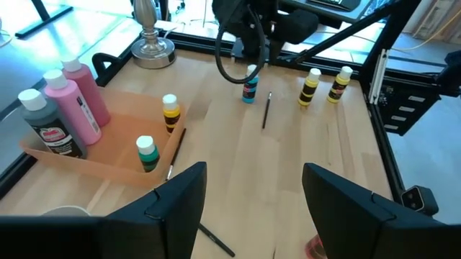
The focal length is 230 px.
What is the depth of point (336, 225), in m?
0.077
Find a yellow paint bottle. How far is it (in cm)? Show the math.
Pixel: (311, 83)
Opposite edges: (301, 105), (317, 69)
Apparent size = √((317 - 301)² + (105 - 69)²) = 39 px
Actual size ≈ 10.3 cm
Distance from the camera = focal length · actual size / apparent size = 230 · 10.3 / 39 = 60.7 cm
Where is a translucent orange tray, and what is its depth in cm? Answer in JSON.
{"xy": [101, 165], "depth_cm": 39.1}
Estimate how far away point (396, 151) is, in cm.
165.8
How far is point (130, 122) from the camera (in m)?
0.544
